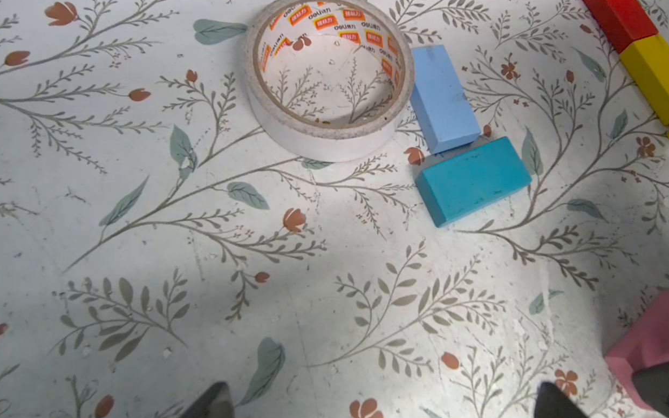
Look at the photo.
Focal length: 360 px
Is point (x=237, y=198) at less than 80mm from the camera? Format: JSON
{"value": false}
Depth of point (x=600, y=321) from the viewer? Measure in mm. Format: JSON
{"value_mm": 185}
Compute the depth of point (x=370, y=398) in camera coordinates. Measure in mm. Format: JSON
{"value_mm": 168}
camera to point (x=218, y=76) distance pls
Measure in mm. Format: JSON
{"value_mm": 214}
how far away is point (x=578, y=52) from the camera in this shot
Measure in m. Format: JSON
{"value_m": 0.244}
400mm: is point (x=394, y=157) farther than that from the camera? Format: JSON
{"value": false}
